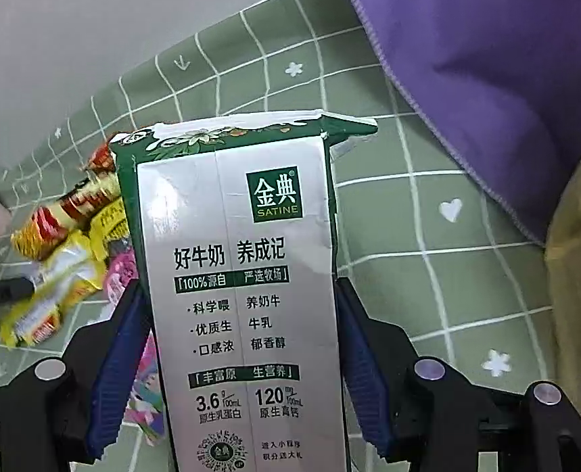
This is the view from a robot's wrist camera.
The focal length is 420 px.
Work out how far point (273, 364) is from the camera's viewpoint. 4.5 inches
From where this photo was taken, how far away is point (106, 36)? 14.7 inches
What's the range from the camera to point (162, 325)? 4.4 inches
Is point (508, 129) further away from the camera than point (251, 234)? yes
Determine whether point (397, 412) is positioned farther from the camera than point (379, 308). no
